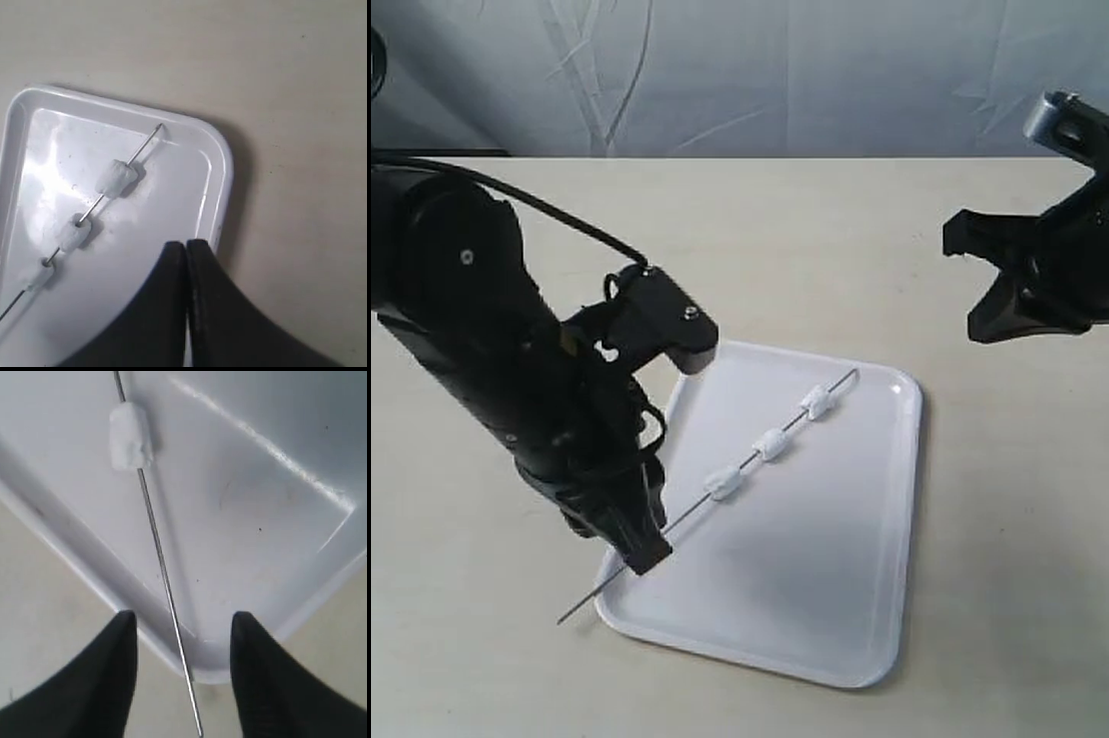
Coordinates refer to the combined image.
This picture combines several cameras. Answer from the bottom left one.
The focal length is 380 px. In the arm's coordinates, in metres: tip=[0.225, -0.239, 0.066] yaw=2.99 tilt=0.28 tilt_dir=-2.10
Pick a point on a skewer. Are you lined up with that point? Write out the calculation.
Skewer: at (160, 555)
Going straight down, the gripper lands at: (170, 587)
Error right in the picture ≈ -0.005 m
Error up in the picture ≈ 0.017 m
Picture right, in the arm's axes = (cos(yaw), sin(yaw)) = (cos(2.99), sin(2.99)) = (-0.989, 0.151)
Picture up, in the arm's axes = (-sin(yaw), cos(yaw)) = (-0.151, -0.989)
Move = error right × picture right + error up × picture up = -0.005 × (-0.989, 0.151) + 0.017 × (-0.151, -0.989) = (0.002, -0.018) m
Goal = tip + move = (0.225, -0.239) + (0.002, -0.018) = (0.227, -0.257) m
Distance to move = √(0.002² + (-0.018)²) = 0.018 m
Lined up (within 0.02 m)? 0.018 < 0.02, so yes
